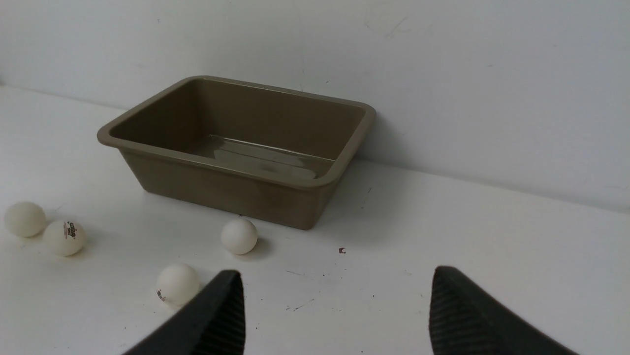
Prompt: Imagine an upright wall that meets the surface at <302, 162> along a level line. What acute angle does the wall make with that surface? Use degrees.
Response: 90

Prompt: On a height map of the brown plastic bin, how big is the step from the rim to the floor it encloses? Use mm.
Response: 93

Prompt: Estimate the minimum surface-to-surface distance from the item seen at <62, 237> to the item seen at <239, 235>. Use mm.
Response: 157

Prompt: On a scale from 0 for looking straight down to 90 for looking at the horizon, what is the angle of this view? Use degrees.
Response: 56

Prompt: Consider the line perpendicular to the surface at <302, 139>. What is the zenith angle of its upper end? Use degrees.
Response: 90

